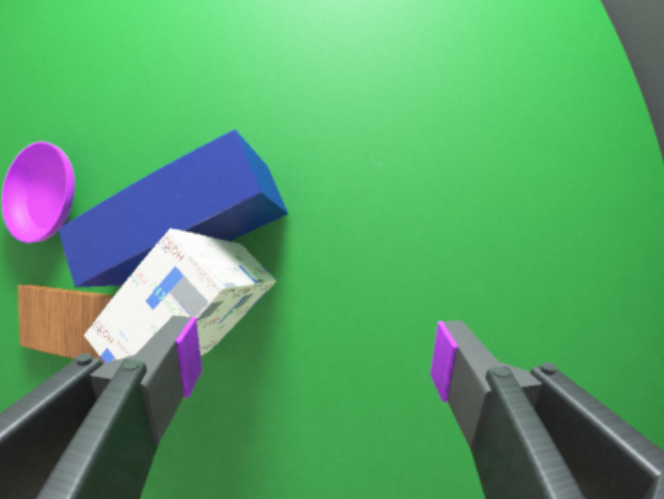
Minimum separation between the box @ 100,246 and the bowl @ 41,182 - 7 cm
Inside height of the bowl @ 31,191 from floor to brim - 3 cm
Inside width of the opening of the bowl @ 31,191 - 11 cm
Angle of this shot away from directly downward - 4 degrees
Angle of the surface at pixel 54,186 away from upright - 90 degrees
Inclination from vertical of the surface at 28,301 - 90 degrees
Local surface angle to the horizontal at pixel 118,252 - 1 degree
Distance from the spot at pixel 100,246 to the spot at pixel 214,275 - 11 cm
